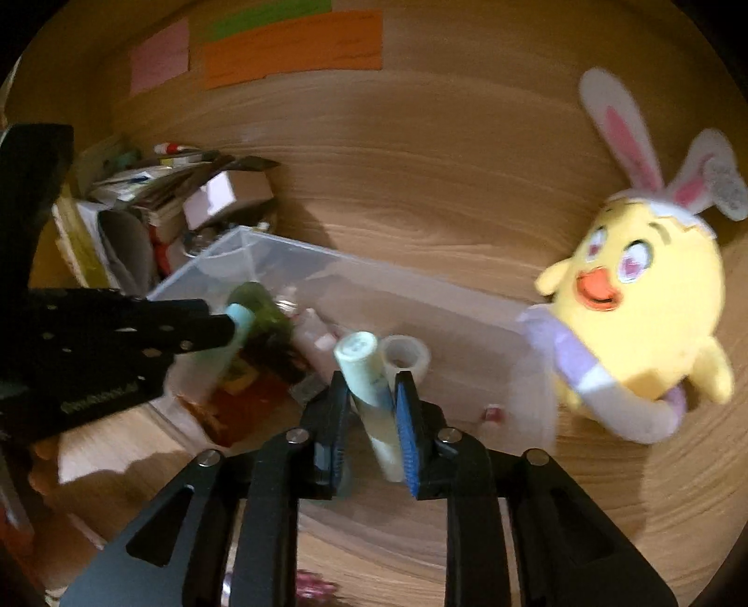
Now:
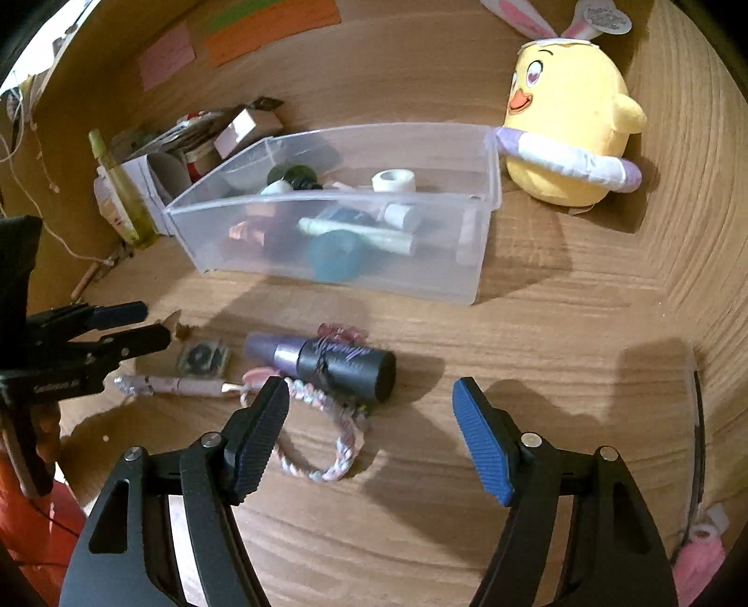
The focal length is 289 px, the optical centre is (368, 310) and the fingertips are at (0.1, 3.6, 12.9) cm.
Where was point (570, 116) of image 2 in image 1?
[656, 352]
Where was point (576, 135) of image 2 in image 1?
[651, 379]
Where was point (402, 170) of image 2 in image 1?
[416, 341]
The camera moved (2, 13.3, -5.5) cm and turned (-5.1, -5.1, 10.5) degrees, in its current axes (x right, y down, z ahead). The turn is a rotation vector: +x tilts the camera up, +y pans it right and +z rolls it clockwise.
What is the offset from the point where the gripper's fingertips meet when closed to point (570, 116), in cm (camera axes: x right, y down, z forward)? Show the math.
Match in image 1: (656, 352)
Lens distortion: too large to triangulate
Depth by eye ≈ 14.2 cm
Right of the camera ≈ 15.5 cm
Down from the camera ≈ -14.9 cm
Offset = (right, down, depth) - fingertips = (15.5, -14.9, 14.2) - (0.1, 3.6, 12.9) = (15.4, -18.5, 1.3) cm
Would the fingertips close on that exact spot? no
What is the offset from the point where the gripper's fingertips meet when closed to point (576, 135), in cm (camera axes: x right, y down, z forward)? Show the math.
Match in image 1: (651, 379)
Lens distortion: too large to triangulate
Depth by eye ≈ 14.6 cm
Right of the camera ≈ 15.7 cm
Down from the camera ≈ -13.3 cm
Offset = (right, down, depth) - fingertips = (15.7, -13.3, 14.6) - (0.1, 3.6, 12.9) = (15.6, -16.9, 1.7) cm
Would the fingertips close on that exact spot? no
